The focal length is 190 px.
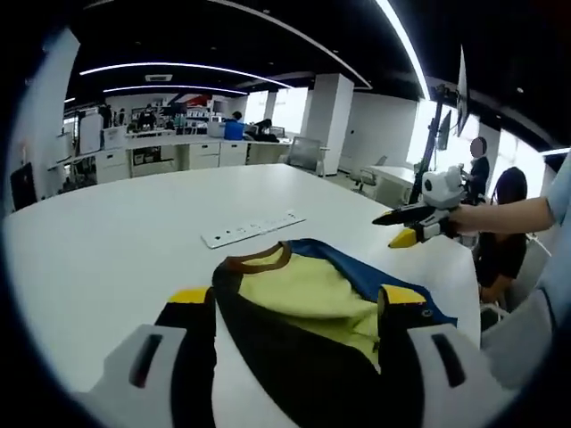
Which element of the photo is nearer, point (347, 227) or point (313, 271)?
point (313, 271)

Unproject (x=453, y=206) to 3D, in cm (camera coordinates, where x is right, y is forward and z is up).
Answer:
(28.9, 25.1, 0.5)

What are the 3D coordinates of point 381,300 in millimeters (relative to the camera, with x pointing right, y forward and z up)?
(53, 97, -55)

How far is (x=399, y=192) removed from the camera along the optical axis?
2110mm

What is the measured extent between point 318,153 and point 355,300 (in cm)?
285.3

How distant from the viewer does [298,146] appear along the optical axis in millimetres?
2893

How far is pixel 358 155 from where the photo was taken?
4.801m

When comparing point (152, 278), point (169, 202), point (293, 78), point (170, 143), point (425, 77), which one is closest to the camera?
point (152, 278)

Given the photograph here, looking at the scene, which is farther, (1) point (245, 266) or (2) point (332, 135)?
(2) point (332, 135)

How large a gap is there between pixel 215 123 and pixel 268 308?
286.9 cm

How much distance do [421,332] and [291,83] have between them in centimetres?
615.8

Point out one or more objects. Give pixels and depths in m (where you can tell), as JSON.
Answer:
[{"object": "yellow garment", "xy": [308, 290], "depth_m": 0.284}, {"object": "person", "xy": [500, 241]}, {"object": "white power strip", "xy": [250, 228], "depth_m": 0.445}, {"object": "white table", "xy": [107, 241]}]

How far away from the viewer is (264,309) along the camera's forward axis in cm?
22.8

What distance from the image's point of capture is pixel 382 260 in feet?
1.338

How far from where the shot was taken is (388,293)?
0.305 ft

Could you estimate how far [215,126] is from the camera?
2.446m

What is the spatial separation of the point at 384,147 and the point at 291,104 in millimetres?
3076

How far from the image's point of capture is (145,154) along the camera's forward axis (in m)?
3.184
